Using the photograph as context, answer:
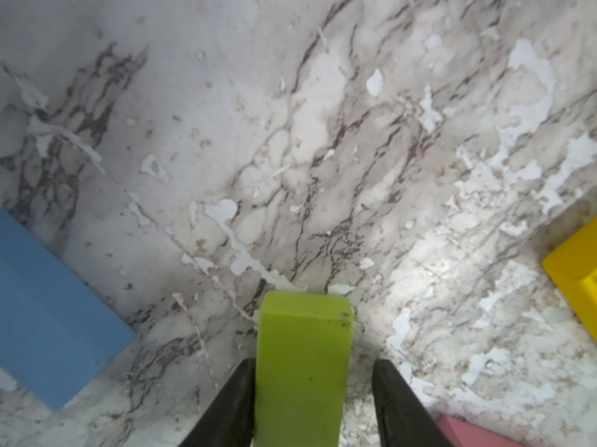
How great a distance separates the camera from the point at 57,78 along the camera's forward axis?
0.085 meters

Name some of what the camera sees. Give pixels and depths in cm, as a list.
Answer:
- marble-patterned tabletop (338, 136): 8.4 cm
- blue block (25, 302): 8.0 cm
- matte lime-green block (303, 328): 7.5 cm

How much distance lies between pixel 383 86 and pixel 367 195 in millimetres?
33

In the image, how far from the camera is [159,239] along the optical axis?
0.305 feet

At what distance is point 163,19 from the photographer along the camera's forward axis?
80 millimetres

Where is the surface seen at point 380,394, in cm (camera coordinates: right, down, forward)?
(2.8, 5.4, 8.2)

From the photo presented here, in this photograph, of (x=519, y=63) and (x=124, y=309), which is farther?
(x=124, y=309)

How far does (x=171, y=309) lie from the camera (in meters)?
0.098

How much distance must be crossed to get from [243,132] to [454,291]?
0.094 m

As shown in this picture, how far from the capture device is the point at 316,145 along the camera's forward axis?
85 millimetres

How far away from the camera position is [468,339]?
0.311 ft

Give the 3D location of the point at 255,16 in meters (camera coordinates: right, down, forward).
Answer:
(-0.013, -0.060, 0.079)

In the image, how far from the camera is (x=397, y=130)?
0.083 metres

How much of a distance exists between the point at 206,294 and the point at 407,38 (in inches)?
4.20

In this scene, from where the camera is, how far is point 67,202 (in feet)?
0.302

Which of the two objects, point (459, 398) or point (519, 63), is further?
point (459, 398)

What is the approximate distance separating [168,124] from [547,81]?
0.410ft
